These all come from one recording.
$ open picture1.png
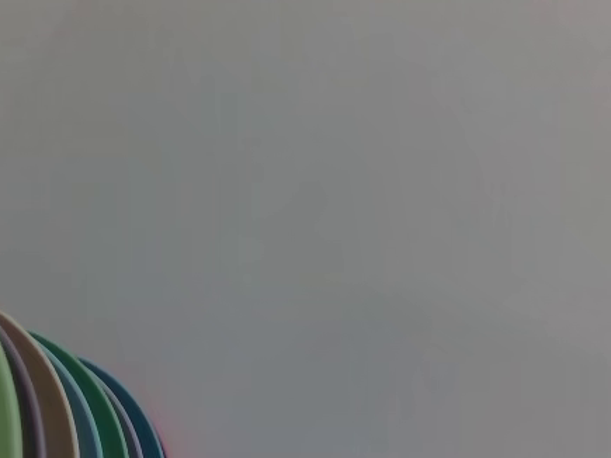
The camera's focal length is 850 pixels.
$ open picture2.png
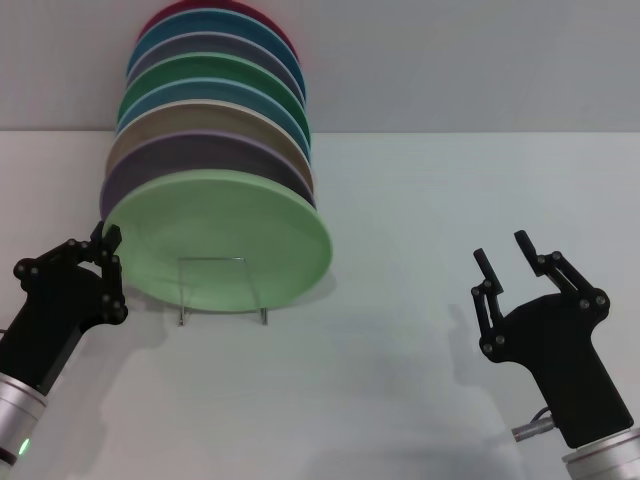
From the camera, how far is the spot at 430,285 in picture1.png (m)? 0.541 metres from the camera.
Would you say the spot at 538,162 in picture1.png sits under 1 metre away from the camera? yep
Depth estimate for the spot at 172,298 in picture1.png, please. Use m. I'd say 0.558 metres.
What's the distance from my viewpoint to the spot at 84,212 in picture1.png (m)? It's 0.593 metres away.
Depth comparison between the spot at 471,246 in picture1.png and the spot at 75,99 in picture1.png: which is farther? The more distant is the spot at 75,99 in picture1.png.
